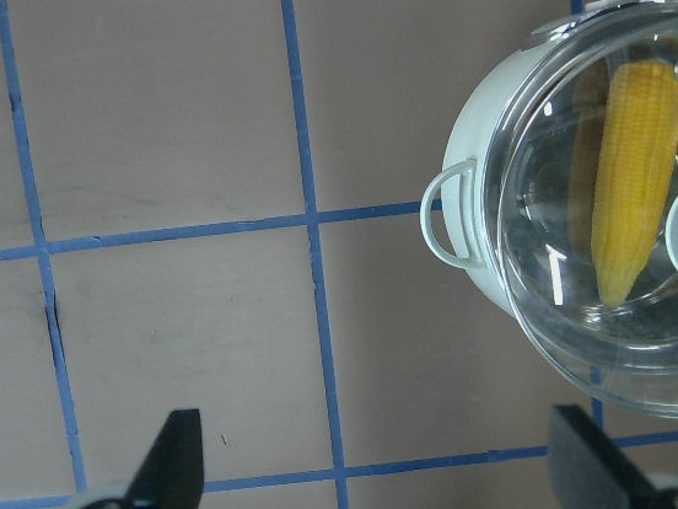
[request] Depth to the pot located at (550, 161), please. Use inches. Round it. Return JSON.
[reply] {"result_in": 18}
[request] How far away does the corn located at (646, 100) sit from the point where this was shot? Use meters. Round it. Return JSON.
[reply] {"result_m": 0.39}
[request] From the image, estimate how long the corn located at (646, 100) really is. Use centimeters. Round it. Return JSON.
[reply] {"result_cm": 18}
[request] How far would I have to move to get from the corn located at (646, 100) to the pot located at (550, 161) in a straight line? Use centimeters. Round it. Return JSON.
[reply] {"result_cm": 8}
